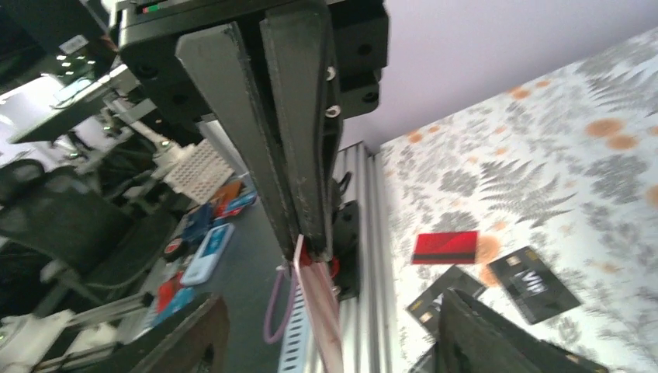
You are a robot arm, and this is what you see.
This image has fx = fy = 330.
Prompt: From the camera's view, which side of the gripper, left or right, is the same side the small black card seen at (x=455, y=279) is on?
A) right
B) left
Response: A) right

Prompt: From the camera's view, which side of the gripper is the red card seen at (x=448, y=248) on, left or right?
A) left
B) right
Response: B) right

